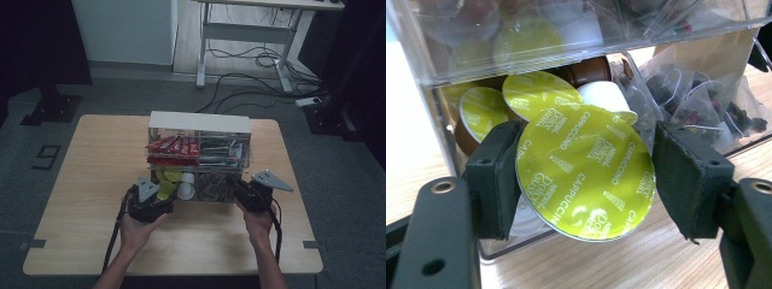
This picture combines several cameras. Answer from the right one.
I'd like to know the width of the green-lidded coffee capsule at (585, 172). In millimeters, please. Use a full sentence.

From the image, the width of the green-lidded coffee capsule at (585, 172) is estimated at 45 millimeters.

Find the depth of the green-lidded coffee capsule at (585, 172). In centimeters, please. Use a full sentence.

In camera coordinates, the green-lidded coffee capsule at (585, 172) has a depth of 8.2 centimeters.

